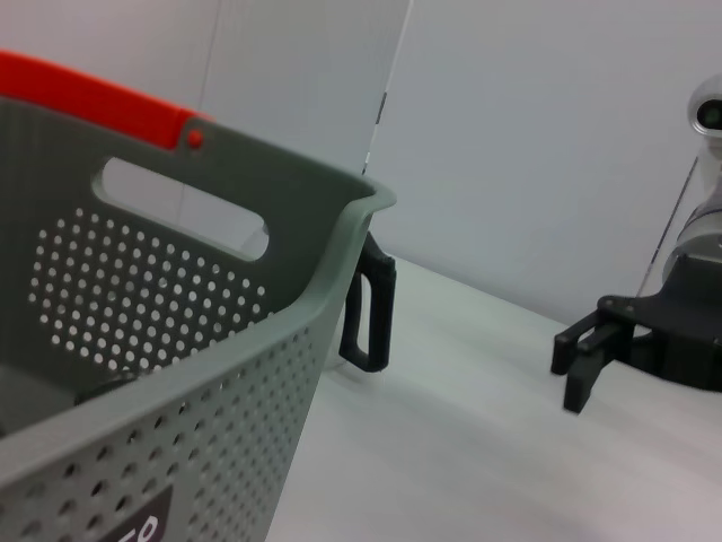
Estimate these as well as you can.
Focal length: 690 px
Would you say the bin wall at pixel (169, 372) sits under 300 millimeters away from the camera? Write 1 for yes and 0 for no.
1

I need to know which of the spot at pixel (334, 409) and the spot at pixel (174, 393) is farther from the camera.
The spot at pixel (334, 409).

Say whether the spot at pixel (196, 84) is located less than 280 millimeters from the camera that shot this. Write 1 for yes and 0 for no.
0

